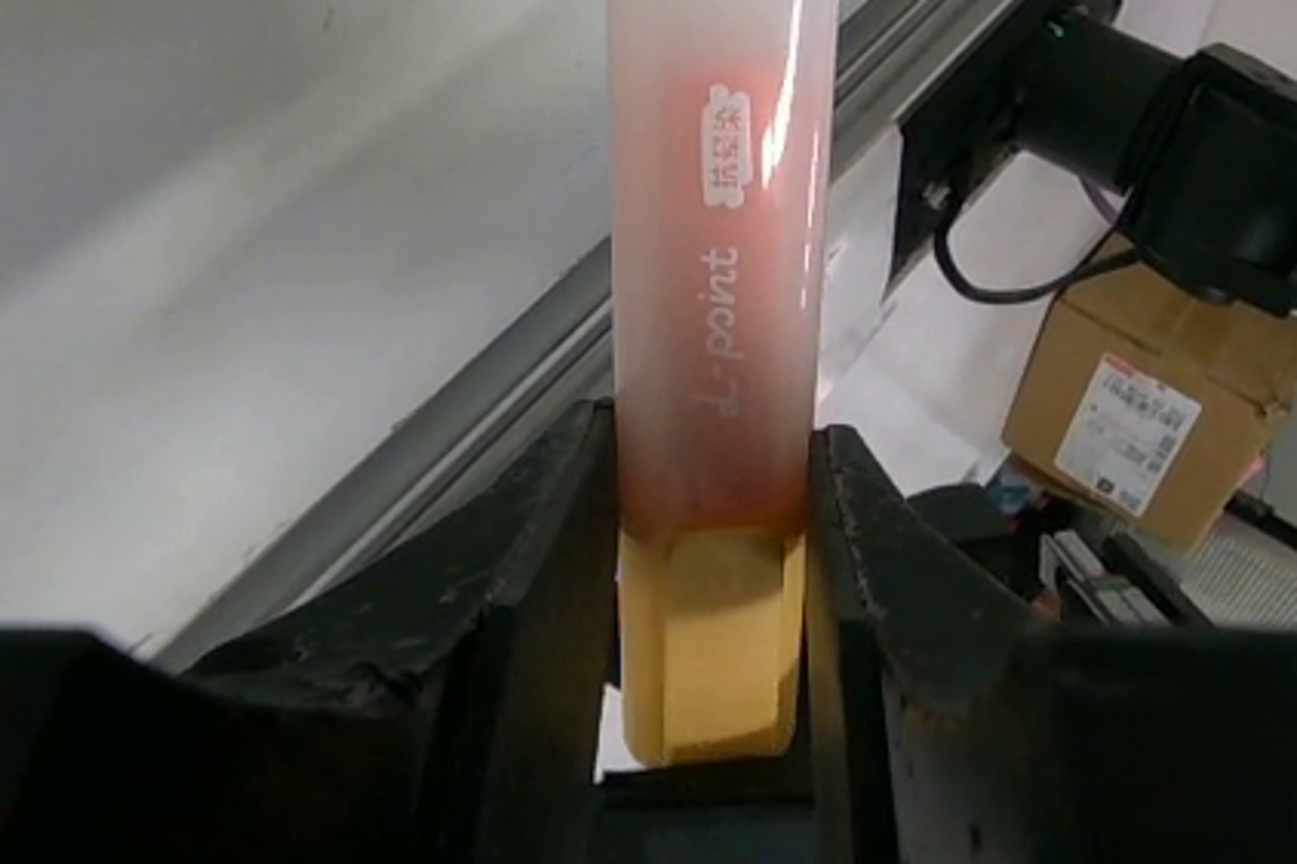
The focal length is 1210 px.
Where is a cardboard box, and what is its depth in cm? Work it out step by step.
Pixel: (1160, 401)
Endpoints: (1042, 336), (1265, 447)
Span in the image = √((1265 − 1042)² + (447 − 336)²) = 249 px
Physical span ≈ 16.7 cm
Distance = focal length × physical span ÷ span in the image = 1210 × 16.7 ÷ 249 = 81.2 cm
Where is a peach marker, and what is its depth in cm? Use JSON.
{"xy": [726, 259], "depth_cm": 12.9}
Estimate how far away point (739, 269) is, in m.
0.129
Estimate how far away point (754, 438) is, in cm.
13.7
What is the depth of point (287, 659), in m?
0.071
